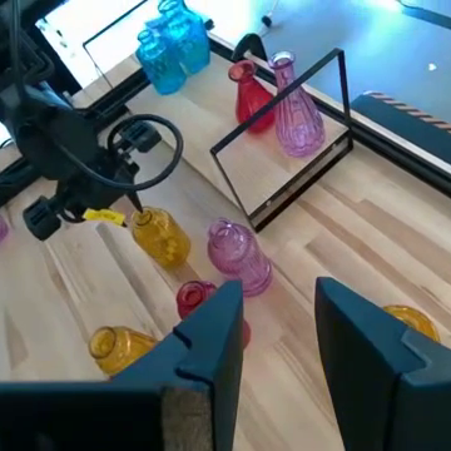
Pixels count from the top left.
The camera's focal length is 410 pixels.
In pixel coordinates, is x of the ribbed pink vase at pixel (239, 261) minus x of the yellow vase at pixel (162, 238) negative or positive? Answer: positive
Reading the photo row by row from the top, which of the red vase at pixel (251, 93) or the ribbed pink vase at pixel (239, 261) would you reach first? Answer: the red vase
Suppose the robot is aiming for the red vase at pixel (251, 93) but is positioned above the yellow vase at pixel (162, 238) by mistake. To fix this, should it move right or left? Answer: right
